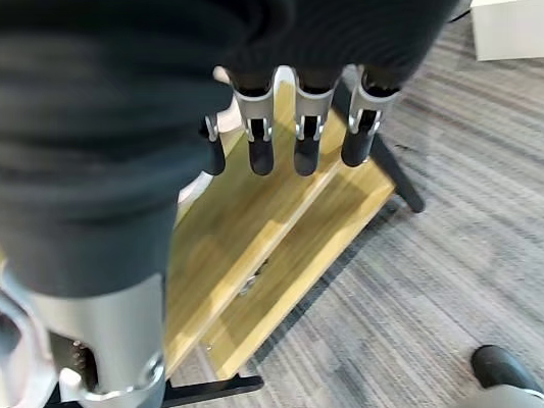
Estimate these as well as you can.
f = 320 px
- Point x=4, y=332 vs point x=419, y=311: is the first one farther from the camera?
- no
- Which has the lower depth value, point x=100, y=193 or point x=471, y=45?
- Between point x=100, y=193 and point x=471, y=45, the one closer to the camera is point x=100, y=193.
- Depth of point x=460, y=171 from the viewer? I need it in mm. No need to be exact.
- The camera is separated from point x=460, y=171 by 629 millimeters.
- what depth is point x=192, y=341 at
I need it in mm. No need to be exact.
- The camera sees point x=192, y=341 at a depth of 462 millimeters.
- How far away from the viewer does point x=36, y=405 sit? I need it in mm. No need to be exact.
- From the lens, point x=36, y=405 is about 315 millimeters away.
